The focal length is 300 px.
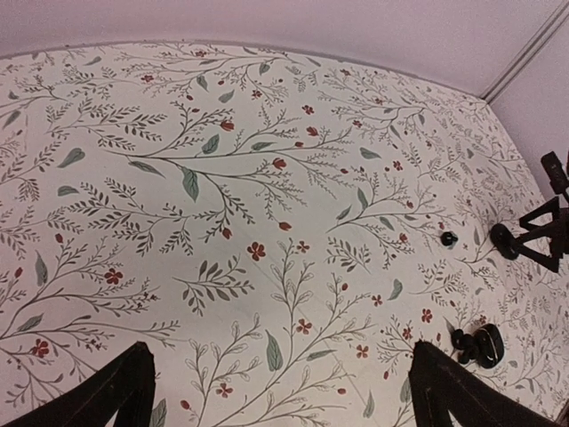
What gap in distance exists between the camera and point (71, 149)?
25.8 centimetres

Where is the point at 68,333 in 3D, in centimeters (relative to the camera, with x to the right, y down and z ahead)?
(-16.8, 9.8, 18.5)

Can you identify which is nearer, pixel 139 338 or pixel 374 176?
pixel 139 338

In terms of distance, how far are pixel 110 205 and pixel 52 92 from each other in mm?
191

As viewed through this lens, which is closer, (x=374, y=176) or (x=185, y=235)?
(x=185, y=235)

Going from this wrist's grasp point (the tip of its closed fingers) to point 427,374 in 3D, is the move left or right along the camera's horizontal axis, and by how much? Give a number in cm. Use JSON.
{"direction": "right", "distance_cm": 4.6}

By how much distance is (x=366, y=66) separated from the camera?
1.689ft

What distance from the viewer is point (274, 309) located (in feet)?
0.82

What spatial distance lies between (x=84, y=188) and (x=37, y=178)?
0.06m

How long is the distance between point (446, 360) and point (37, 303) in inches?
10.83

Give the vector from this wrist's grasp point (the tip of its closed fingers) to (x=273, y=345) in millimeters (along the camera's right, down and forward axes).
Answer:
(-7, 61, 140)

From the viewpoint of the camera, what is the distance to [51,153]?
247 millimetres

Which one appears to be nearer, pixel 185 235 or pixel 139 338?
pixel 139 338

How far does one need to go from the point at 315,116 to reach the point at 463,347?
338 millimetres

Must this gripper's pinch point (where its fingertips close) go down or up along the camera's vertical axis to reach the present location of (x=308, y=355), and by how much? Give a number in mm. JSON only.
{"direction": "down", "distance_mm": 73}

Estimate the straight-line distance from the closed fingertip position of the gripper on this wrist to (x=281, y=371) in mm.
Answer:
154

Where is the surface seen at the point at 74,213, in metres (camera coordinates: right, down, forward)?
(-0.188, 0.004, 0.230)

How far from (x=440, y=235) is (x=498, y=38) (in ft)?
1.80

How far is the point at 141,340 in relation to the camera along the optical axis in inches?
8.02

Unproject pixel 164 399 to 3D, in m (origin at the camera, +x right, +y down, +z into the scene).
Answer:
(-0.088, 0.144, 0.187)

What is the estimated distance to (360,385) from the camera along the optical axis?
235mm

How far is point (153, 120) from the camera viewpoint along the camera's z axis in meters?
0.30

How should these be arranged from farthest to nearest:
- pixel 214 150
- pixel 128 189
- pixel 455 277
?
pixel 455 277 > pixel 214 150 > pixel 128 189

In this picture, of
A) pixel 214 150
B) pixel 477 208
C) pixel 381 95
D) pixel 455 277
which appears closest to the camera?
pixel 214 150

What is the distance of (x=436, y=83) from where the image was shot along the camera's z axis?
2.000 feet

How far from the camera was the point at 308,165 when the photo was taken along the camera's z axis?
33.7 centimetres

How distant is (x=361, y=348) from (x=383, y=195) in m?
0.18
